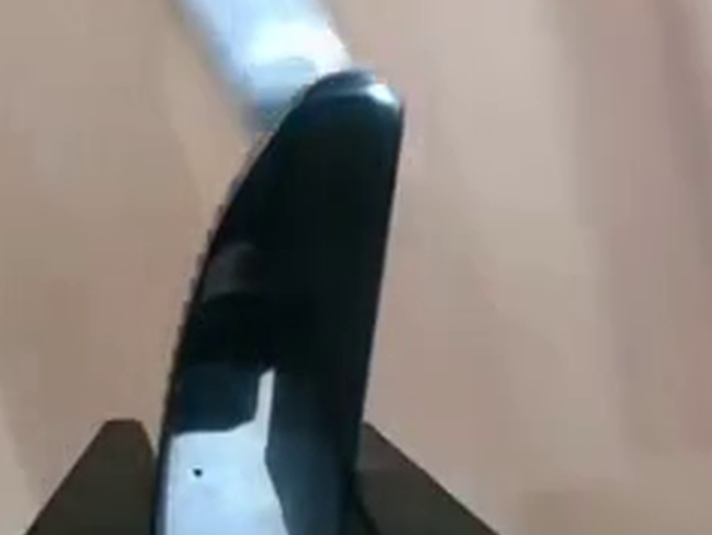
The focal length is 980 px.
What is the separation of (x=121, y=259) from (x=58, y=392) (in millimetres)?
29

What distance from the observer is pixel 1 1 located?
6.72 inches

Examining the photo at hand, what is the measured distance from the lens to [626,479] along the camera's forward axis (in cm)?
19.0

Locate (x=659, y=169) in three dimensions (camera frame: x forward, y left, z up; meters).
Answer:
(0.184, -0.051, 0.017)

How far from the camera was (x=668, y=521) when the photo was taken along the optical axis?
0.627 ft

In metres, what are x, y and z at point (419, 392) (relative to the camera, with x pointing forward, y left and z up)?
(0.185, -0.011, -0.023)

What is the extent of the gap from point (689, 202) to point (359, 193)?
12.3cm

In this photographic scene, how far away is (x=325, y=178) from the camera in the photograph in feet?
0.25

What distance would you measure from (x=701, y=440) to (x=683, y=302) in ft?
0.08

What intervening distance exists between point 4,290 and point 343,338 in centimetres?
11.6

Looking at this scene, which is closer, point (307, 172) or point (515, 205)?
point (307, 172)

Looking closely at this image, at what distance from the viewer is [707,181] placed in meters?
0.18

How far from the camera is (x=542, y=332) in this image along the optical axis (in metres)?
0.18

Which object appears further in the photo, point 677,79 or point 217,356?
point 677,79

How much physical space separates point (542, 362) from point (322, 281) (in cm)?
11.4

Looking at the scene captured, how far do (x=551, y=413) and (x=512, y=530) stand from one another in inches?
0.91

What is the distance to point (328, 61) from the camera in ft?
0.58

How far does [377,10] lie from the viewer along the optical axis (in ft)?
0.58

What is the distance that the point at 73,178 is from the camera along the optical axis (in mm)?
175

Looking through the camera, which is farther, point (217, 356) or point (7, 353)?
point (7, 353)

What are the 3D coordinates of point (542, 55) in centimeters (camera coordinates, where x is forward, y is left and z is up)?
(18.1, -3.1, 3.7)
